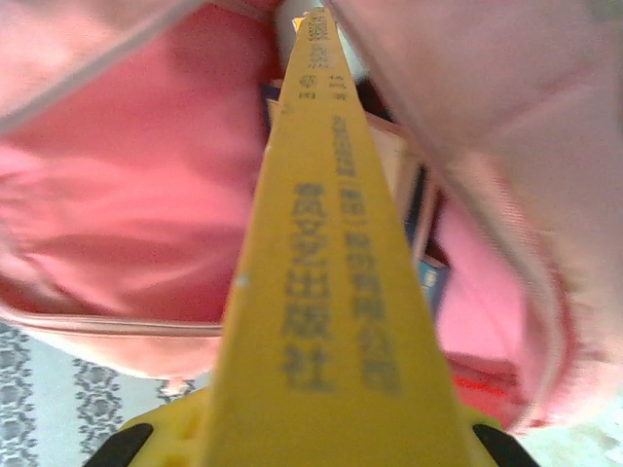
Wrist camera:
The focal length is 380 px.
The range from the camera to the surface at column 266, row 205 is 6.1 cm.
The range from the camera to the surface at column 194, row 412 is 6.7 cm.
The range from the camera to the surface at column 359, row 207 is 6.2 cm.
